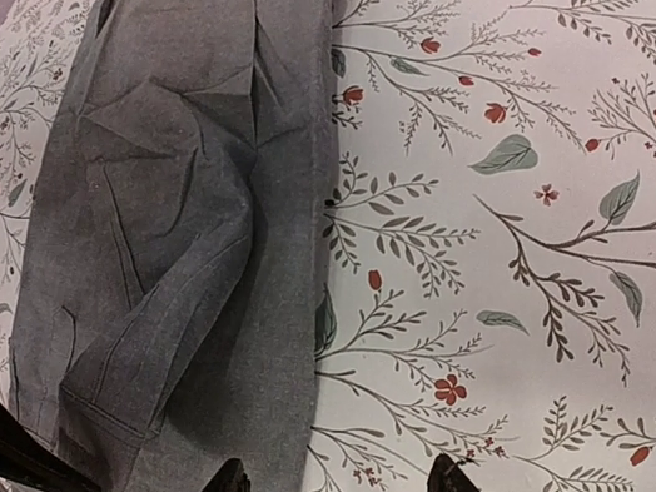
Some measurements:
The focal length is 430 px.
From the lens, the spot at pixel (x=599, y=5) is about 191 mm away.
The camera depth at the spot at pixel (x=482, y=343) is 180 mm.
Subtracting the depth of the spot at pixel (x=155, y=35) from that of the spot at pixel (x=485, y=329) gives -74 mm.
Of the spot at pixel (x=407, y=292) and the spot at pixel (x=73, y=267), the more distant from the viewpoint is the spot at pixel (x=73, y=267).
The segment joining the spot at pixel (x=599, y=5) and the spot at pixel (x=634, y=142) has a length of 93 mm.
